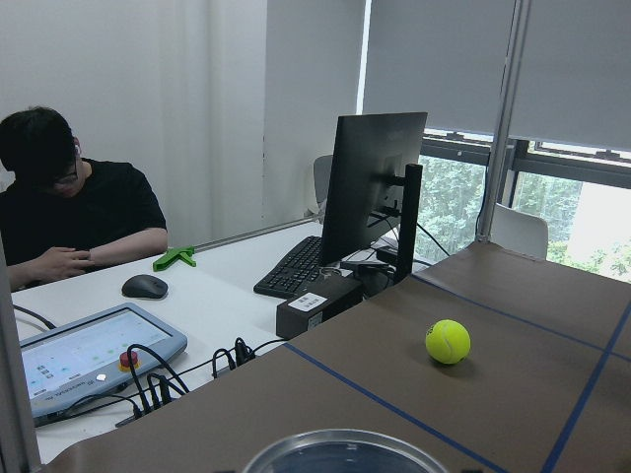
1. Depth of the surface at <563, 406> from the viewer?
0.64 m.
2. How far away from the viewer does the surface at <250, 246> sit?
1.44 m.
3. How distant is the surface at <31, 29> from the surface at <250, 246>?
1.50 m.
